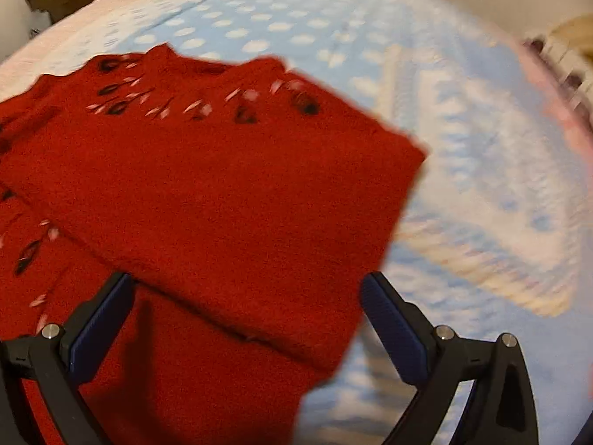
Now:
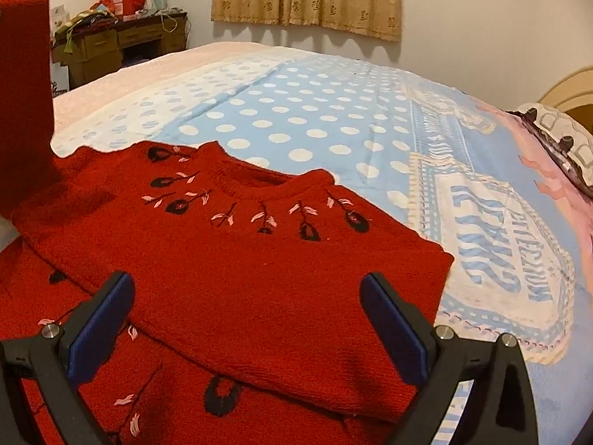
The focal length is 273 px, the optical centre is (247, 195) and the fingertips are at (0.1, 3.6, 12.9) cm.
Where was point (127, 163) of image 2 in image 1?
[79, 79]
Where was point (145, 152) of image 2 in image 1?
[97, 66]
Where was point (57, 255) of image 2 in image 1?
[6, 175]
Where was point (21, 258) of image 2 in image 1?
out of view
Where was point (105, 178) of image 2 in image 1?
[56, 97]
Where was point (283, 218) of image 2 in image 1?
[220, 104]
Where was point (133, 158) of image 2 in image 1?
[85, 74]
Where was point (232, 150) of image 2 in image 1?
[184, 50]
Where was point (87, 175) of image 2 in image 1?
[42, 99]
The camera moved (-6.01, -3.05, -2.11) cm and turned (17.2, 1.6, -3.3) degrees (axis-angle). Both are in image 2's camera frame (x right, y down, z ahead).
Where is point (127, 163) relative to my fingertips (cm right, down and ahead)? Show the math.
Match in image 1: (79, 79)
Lens distortion: too large to triangulate
Depth by eye ≈ 31.7 cm
Right of the camera ≈ -15.0 cm
Down from the camera ≈ -4.1 cm
From the fingertips = (right, down, depth) - fingertips = (-15.0, -4.1, 31.7) - (0.1, 3.6, 12.9) = (-15.1, -7.7, 18.8) cm
Between the fingers? no
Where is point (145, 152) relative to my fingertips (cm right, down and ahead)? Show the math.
Match in image 1: (97, 66)
Lens distortion: too large to triangulate
Depth by eye ≈ 33.1 cm
Right of the camera ≈ -13.1 cm
Down from the camera ≈ -5.6 cm
From the fingertips = (right, down, depth) - fingertips = (-13.1, -5.6, 33.1) - (0.1, 3.6, 12.9) = (-13.2, -9.2, 20.2) cm
Between the fingers? no
